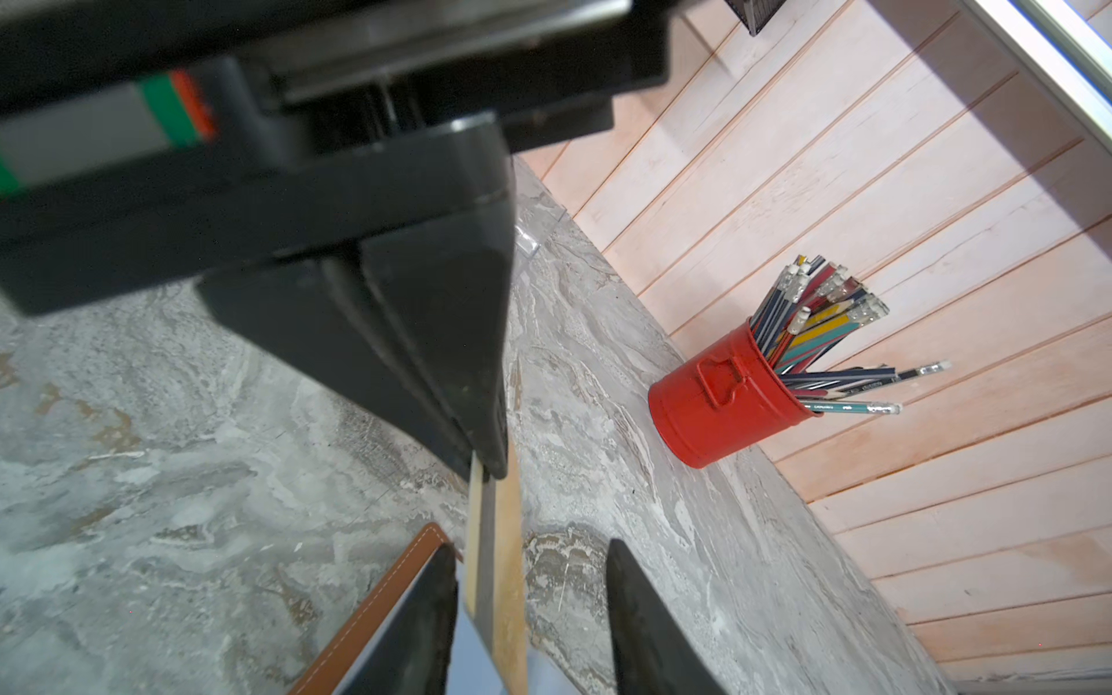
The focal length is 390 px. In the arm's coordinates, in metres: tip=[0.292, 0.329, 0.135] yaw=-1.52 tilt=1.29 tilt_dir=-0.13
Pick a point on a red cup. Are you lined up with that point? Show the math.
Red cup: at (724, 401)
Going straight down, the gripper lands at: (506, 572)
Offset right in the picture: about 0.236 m
Offset up in the picture: about 0.165 m
Picture right, in the arm's axes = (cos(yaw), sin(yaw)) = (cos(-1.52), sin(-1.52)) = (0.051, -0.999)
Picture up, in the arm's axes = (-sin(yaw), cos(yaw)) = (0.999, 0.051)
Move = offset right * picture right + offset up * picture up = 0.236 * (0.051, -0.999) + 0.165 * (0.999, 0.051) = (0.177, -0.227) m
Goal = tip + move = (0.292, 0.329) + (0.177, -0.227) = (0.469, 0.102) m
Length of the move = sqrt(0.177^2 + (-0.227)^2) = 0.288 m
Lined up (within 0.02 m)? 0.288 >= 0.02, so no
